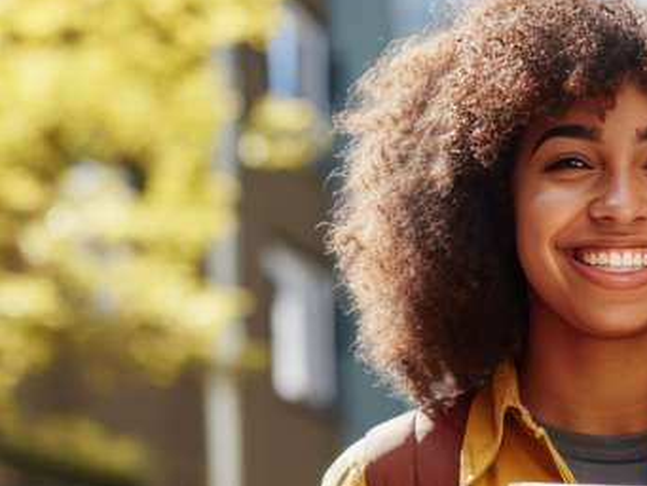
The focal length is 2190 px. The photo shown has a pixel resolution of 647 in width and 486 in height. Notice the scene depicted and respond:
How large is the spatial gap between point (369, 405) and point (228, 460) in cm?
1228

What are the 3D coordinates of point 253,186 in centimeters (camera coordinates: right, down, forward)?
(-78, -62, 2435)

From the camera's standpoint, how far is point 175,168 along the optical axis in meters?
13.2

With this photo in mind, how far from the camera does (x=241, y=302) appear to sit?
13943 mm

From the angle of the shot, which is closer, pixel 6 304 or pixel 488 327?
pixel 488 327

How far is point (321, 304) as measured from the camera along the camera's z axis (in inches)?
1052

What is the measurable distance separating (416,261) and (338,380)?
24.1 meters

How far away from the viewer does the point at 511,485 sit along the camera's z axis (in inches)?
91.7

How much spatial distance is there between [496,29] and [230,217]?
35.7ft

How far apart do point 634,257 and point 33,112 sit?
10.2 meters

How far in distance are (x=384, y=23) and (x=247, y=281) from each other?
637 cm

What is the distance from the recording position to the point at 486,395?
271 centimetres

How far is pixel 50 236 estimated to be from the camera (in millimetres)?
12868

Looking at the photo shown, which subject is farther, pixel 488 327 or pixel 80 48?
pixel 80 48

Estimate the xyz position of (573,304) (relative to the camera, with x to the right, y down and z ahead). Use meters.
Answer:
(0.30, 0.07, 2.61)

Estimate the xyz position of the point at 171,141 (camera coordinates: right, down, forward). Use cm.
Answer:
(-91, -61, 1319)

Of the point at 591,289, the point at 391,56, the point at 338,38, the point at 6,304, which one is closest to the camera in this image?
the point at 591,289

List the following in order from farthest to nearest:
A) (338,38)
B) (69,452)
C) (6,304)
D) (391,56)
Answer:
(338,38)
(69,452)
(6,304)
(391,56)

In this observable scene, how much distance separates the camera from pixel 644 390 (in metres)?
2.69

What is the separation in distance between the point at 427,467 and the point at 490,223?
0.40 m

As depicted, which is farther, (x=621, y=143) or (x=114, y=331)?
(x=114, y=331)

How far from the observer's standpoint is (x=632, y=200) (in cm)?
258

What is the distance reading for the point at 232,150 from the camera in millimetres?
15601
